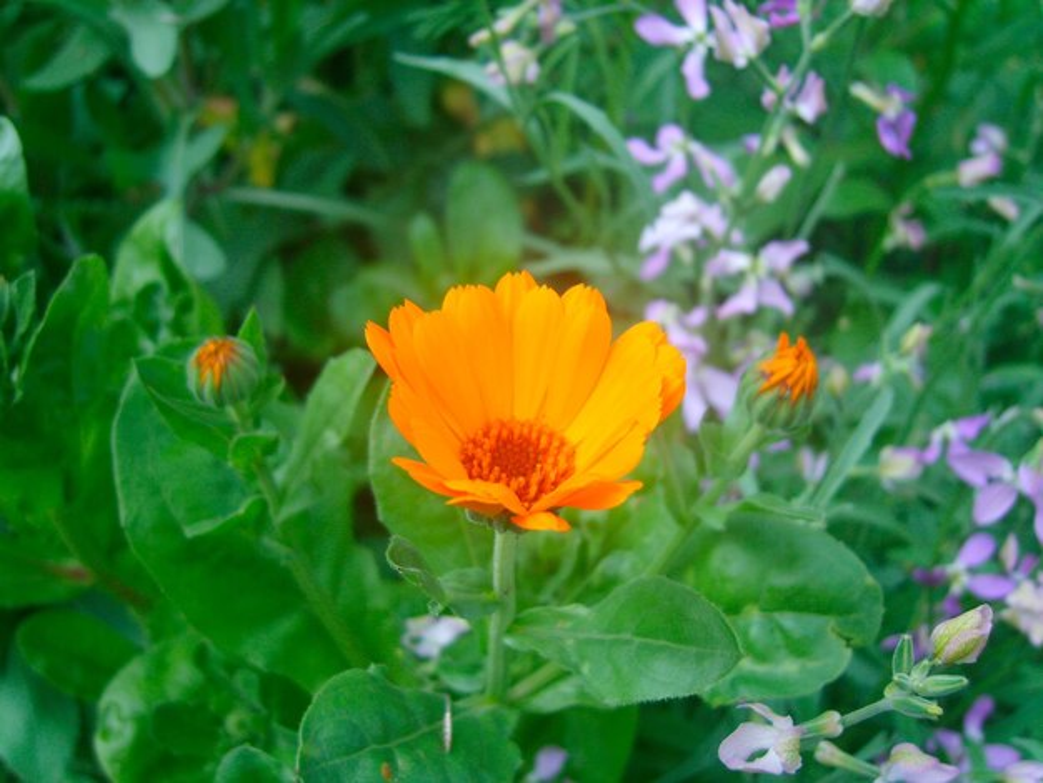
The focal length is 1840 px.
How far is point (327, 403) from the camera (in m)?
0.34
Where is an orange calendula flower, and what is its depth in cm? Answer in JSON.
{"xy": [523, 398], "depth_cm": 30.5}
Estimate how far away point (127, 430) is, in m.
0.33
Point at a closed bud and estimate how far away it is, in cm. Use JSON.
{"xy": [224, 372], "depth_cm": 29.8}
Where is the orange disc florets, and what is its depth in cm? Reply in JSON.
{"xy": [519, 457], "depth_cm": 29.5}
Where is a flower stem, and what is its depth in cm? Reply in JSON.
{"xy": [502, 612], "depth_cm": 30.5}
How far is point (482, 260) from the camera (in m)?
0.46
